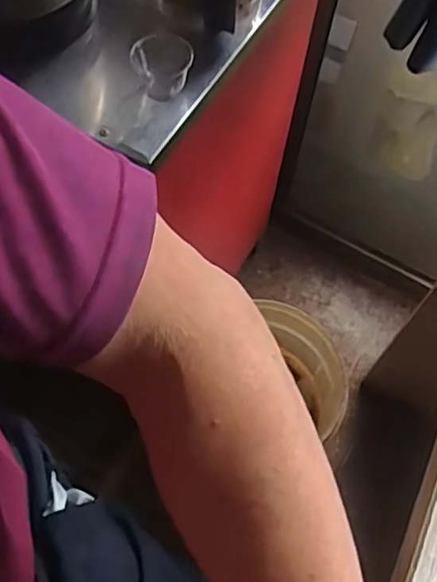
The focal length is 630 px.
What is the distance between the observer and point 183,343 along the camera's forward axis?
0.912 ft

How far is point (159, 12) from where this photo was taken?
2.017ft

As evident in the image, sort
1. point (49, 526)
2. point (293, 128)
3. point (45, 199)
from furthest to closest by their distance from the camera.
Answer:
1. point (293, 128)
2. point (49, 526)
3. point (45, 199)

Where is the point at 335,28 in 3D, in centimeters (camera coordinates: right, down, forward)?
(21.0, -46.9, 114.0)

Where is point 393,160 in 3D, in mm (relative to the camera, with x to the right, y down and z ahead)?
(348, -259, 1265)

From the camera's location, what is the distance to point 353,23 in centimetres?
110.3

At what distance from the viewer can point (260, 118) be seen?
3.870 feet

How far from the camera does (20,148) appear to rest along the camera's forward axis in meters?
0.237

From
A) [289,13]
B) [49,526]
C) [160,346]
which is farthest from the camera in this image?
[289,13]

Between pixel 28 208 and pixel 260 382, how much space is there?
127mm

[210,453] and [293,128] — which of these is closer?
[210,453]

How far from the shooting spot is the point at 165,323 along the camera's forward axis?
27.5 centimetres

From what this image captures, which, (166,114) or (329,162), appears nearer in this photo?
(166,114)

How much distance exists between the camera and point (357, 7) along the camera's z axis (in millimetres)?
1160

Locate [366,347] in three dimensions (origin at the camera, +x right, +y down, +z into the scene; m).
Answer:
(0.297, 0.114, 1.273)

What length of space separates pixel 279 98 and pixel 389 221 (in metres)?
0.357

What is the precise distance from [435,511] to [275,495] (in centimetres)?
13.8

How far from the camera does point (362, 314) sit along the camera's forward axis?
130.2cm

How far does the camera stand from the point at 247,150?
1247 mm

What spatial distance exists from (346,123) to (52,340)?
1.126 meters

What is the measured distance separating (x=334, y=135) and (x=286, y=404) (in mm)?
1103

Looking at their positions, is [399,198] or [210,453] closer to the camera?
[210,453]

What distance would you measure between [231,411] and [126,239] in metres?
0.088
